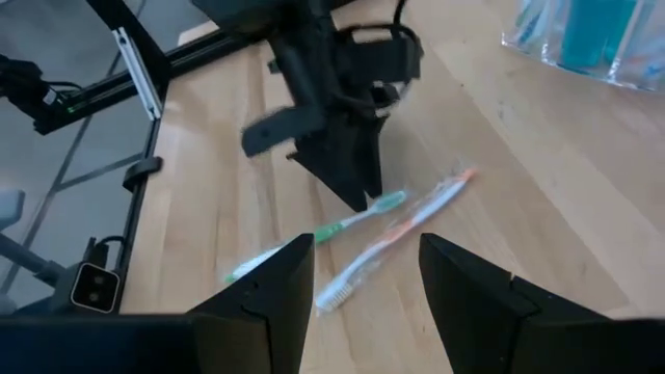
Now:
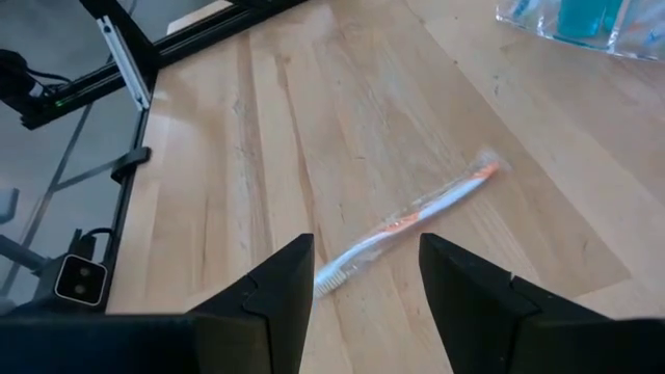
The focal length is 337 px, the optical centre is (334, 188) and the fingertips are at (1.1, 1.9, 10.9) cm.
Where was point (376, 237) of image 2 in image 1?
[377, 246]
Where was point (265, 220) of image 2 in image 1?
[275, 232]
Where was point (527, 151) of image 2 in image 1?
[529, 174]
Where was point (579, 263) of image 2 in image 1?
[578, 286]
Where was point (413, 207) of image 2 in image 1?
[409, 212]
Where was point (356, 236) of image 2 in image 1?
[360, 247]
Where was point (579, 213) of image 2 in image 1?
[579, 238]
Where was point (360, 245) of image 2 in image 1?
[363, 256]
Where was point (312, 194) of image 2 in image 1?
[321, 210]
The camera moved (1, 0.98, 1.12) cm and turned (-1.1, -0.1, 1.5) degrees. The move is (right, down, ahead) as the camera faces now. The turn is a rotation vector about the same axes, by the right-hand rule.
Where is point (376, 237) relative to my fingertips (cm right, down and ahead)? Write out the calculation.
Same point in image 1: (377, 246)
Lens distortion: small
With the camera's turn undone = (377, 246) rotated by (1.1, 0.1, -1.5) degrees = (379, 238)
Parallax in x = 379 − 376 = 3 px, too small to triangulate
Depth by eye ≈ 27.5 cm
Right of the camera = (x − centre x) × depth ÷ focal length = (376 − 334) × 27.5 ÷ 337 = 3.4 cm
Down from the camera = (y − centre y) × depth ÷ focal length = (237 − 188) × 27.5 ÷ 337 = 4.0 cm
From the fingertips = (right, down, depth) − fingertips = (3.4, 4.0, 27.5) − (1.1, 1.9, 10.9) = (2.3, 2.1, 16.6) cm
Would the fingertips close on that exact spot? no
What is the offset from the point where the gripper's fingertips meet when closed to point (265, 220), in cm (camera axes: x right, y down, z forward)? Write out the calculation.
Same point in image 1: (275, 232)
Lens distortion: small
With the camera's turn undone = (275, 232) rotated by (1.1, 0.1, -1.5) degrees = (277, 227)
Parallax in x = 277 − 265 = 12 px
Pixels from centre = 277 − 334 = -57 px
Depth = (focal length × move right − pixels from centre × move ahead) ÷ parallax = (337 × 1 − (-57) × 1.12) ÷ 12 = (337 − (-63.84)) ÷ 12 = 400.84 ÷ 12 = 33.4 cm
Right of the camera = (x − centre x) × depth ÷ focal length = (265 − 334) × 33.4 ÷ 337 = -6.8 cm
Down from the camera = (y − centre y) × depth ÷ focal length = (220 − 188) × 33.4 ÷ 337 = 3.2 cm
From the fingertips = (right, down, depth) − fingertips = (-6.8, 3.2, 33.4) − (1.1, 1.9, 10.9) = (-7.9, 1.3, 22.5) cm
Would the fingertips close on that exact spot? no
